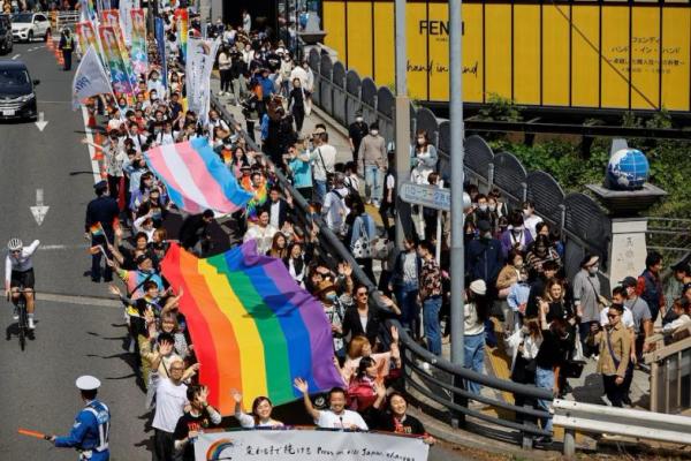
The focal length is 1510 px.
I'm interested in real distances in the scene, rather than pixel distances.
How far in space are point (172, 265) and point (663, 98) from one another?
93.8ft

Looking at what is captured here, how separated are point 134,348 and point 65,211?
963 cm

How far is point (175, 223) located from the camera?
88.5ft

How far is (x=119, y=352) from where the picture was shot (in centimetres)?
1998

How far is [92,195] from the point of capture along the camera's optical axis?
98.7ft

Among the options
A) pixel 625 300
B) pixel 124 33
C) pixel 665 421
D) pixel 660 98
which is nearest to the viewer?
pixel 665 421

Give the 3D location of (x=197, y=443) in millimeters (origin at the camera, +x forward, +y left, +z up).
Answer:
(13820, 1357, -1948)

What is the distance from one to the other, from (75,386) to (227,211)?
5.06 metres

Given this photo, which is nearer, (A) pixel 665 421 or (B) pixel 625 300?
(A) pixel 665 421

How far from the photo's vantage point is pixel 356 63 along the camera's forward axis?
151ft

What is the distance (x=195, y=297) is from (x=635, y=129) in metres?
26.2

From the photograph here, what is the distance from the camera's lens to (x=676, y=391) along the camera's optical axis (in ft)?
53.0

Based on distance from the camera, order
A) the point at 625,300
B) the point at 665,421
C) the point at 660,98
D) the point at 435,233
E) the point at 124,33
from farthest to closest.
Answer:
1. the point at 660,98
2. the point at 124,33
3. the point at 435,233
4. the point at 625,300
5. the point at 665,421

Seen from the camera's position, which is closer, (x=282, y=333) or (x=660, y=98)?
(x=282, y=333)

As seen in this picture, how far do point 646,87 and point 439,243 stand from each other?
1053 inches

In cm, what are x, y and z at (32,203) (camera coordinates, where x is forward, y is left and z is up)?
(2952, 612, 53)

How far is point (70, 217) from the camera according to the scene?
1115 inches

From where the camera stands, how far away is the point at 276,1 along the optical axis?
1895 inches

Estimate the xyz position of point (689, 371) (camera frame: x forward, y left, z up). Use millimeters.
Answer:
(16094, -3669, -1506)

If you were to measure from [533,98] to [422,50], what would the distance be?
367 centimetres

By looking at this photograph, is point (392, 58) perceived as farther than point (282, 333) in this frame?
Yes

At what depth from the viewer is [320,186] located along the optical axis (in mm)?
25812

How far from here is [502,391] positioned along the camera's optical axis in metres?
16.1
